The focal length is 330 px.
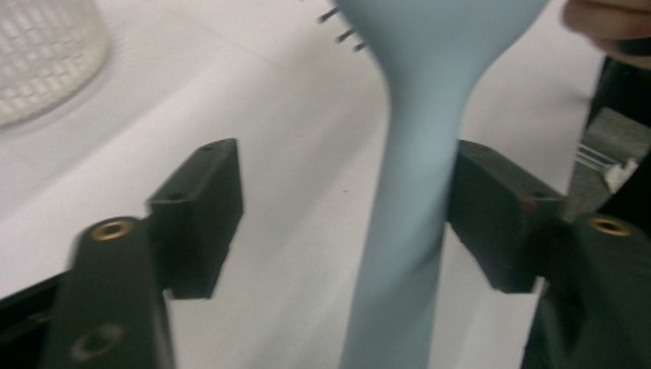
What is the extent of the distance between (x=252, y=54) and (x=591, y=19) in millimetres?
204

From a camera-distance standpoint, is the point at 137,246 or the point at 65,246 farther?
the point at 65,246

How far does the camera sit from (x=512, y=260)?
74 millimetres

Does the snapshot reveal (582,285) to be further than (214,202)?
No

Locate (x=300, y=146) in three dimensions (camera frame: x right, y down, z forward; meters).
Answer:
(-0.015, -0.024, 0.214)

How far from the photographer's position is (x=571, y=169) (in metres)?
0.223

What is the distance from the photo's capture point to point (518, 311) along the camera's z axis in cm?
17.6

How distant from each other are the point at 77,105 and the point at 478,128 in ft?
0.883

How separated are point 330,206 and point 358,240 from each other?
25mm

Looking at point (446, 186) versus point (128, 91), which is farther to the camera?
point (128, 91)

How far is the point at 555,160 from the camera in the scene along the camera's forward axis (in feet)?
0.739

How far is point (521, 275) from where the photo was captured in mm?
74

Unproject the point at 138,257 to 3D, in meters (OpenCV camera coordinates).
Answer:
(-0.037, 0.015, 0.065)

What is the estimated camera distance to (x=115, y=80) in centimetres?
22.6

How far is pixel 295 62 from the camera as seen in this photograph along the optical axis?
0.252 m

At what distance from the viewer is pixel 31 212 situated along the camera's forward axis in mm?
175

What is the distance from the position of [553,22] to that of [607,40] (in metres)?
0.202

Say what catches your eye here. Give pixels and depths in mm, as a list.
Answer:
- hairbrush (418,185): 94 mm
